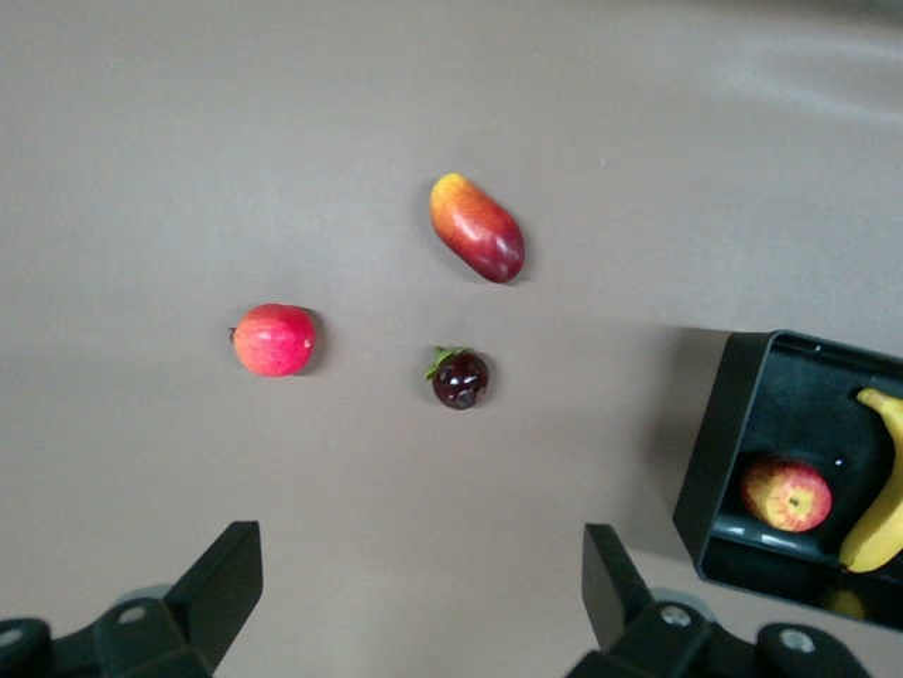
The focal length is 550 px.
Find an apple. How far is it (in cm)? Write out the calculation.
Location: (785, 493)
Endpoints: (770, 525), (802, 461)
Size in the image = √((802 - 770)² + (525 - 461)²) = 72 px
Real size ≈ 6.9 cm
Distance from the camera = focal length × real size / size in the image = 550 × 6.9 / 72 = 52.7 cm
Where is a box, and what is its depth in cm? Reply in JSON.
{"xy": [782, 399], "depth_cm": 57.7}
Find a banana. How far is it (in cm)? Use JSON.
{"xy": [872, 543], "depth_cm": 55.7}
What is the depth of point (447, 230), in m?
0.535
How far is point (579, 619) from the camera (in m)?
0.625
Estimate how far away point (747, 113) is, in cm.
55.2
